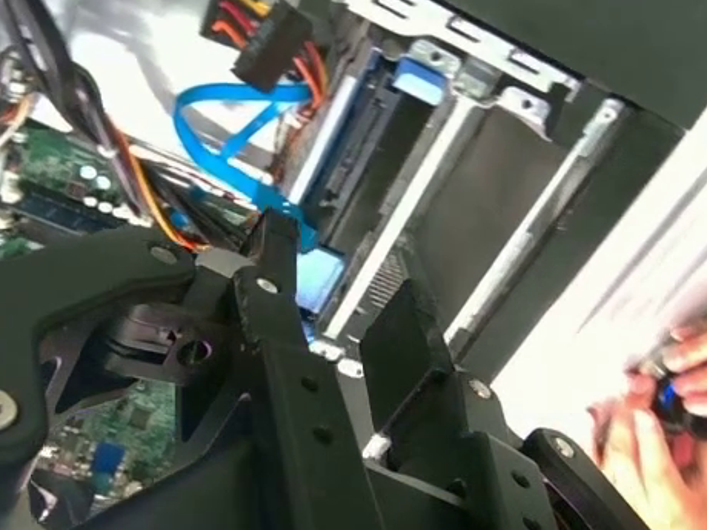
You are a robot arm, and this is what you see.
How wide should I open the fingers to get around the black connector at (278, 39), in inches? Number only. 0.5
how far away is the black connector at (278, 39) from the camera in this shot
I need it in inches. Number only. 6.7
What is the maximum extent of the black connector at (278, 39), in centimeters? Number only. 2.4
